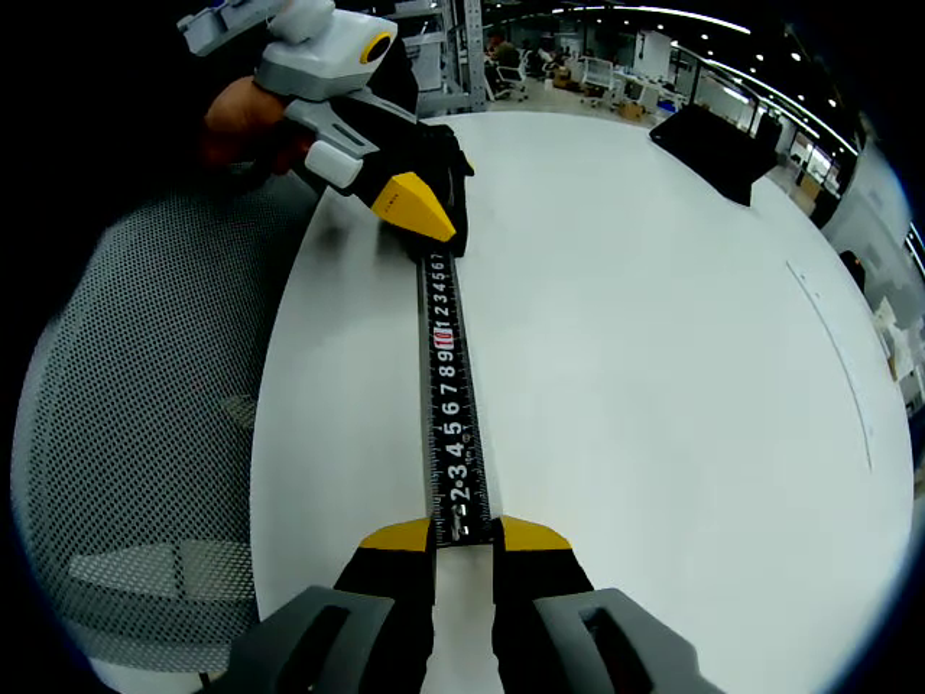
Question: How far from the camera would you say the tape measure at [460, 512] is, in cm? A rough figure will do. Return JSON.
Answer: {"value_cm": 11}

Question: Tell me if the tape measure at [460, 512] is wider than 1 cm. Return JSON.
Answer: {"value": true}

